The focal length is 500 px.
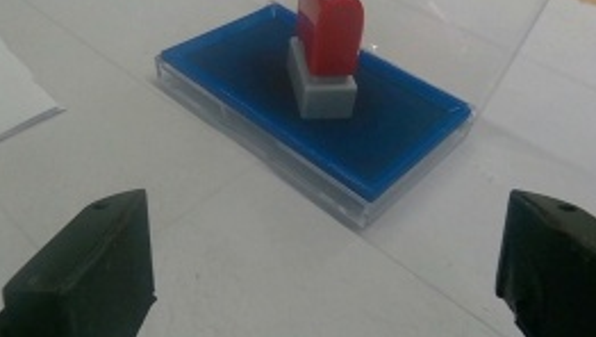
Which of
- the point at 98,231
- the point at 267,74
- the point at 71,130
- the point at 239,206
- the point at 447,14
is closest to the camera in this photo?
the point at 98,231

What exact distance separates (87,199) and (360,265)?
0.11 meters

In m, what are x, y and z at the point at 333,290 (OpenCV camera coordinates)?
(0.013, 0.045, 0.181)

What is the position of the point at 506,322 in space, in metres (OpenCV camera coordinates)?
(0.076, 0.056, 0.180)

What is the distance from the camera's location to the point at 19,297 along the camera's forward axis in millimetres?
63

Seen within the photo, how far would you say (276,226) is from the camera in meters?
0.20

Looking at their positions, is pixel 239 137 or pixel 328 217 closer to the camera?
pixel 328 217

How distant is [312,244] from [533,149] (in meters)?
0.13

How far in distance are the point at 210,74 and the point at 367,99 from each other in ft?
0.25

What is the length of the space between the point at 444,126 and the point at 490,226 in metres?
0.05

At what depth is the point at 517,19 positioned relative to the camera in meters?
0.28

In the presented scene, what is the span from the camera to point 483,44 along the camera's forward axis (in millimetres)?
306

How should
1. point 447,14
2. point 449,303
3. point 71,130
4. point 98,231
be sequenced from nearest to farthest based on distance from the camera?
point 98,231 < point 449,303 < point 71,130 < point 447,14

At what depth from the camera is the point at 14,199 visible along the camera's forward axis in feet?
0.64

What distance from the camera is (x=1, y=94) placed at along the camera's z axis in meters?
0.24

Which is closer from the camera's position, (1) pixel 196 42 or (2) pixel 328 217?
(2) pixel 328 217

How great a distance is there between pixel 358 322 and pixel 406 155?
0.08 m

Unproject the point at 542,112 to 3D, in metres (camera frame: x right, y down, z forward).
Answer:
(0.132, -0.030, 0.273)

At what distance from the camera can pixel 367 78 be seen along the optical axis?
25.1 centimetres

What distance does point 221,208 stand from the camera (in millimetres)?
202

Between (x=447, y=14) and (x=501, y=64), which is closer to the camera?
(x=501, y=64)

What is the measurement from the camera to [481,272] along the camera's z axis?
7.67 inches

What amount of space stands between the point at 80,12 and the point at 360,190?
0.22 m
